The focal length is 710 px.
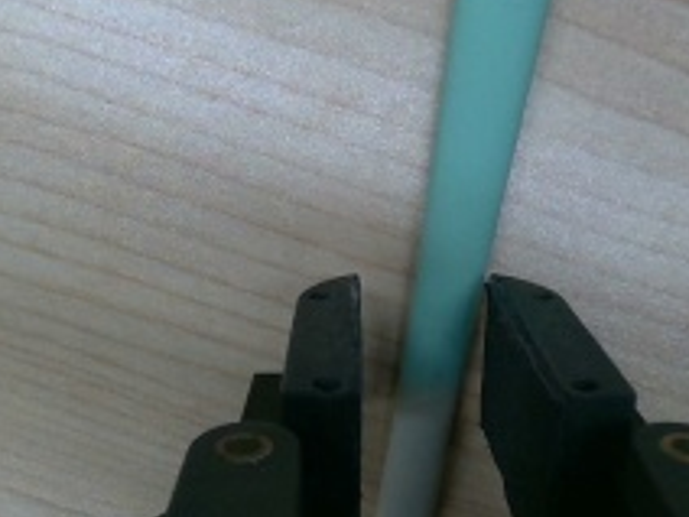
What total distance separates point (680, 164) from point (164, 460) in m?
0.097

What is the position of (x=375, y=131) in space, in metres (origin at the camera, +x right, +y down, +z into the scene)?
(0.005, -0.020, 0.113)

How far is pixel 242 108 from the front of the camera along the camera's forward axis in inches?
4.46

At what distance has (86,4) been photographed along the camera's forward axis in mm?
114

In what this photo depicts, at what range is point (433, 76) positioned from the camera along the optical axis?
112 mm

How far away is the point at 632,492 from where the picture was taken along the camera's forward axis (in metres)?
0.066

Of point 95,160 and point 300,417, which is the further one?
point 95,160

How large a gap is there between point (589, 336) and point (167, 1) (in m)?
0.082

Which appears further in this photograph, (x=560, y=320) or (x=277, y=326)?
(x=277, y=326)

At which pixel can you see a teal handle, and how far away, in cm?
[472, 144], 10.7 cm

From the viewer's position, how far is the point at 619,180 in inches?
4.41

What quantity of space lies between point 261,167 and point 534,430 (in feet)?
0.200

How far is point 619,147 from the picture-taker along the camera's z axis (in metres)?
0.112

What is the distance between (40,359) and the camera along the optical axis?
11.6 cm

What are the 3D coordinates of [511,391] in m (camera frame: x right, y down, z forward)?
(0.020, 0.016, 0.082)

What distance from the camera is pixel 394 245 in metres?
0.114
